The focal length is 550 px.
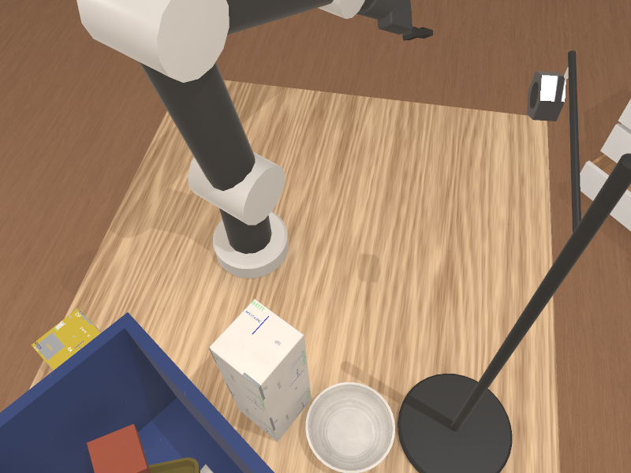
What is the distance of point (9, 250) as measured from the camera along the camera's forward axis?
1.714 meters

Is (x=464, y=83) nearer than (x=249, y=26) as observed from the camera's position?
No

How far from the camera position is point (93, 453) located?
0.559m

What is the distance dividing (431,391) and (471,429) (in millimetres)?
64

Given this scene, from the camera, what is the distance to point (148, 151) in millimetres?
971

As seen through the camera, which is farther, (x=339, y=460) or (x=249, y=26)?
(x=339, y=460)

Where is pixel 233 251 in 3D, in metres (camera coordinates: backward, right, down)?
(-0.809, -0.120, 0.021)

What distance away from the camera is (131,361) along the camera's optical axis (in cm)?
58.9

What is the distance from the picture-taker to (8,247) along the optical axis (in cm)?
172.0

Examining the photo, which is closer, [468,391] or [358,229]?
[468,391]

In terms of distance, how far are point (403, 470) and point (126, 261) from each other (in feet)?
1.628

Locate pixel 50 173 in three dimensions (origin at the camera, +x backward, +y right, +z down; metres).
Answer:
(-1.885, -0.902, -0.216)

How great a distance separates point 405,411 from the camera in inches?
27.33

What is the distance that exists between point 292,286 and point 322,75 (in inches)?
58.19

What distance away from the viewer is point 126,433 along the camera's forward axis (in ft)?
1.884

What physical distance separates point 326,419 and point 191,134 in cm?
38.5

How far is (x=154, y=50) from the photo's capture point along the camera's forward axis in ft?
1.427
